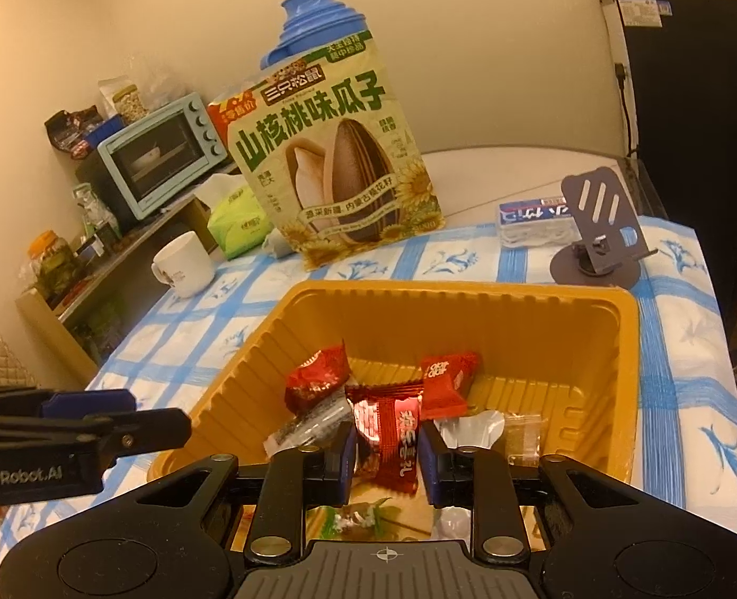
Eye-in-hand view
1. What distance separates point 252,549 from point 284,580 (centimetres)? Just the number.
1.0
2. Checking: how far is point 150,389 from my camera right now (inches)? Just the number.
17.1
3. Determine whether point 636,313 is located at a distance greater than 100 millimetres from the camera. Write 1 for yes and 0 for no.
1
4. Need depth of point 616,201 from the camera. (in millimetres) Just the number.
273
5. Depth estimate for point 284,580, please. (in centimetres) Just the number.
4.6
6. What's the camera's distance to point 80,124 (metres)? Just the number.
1.038
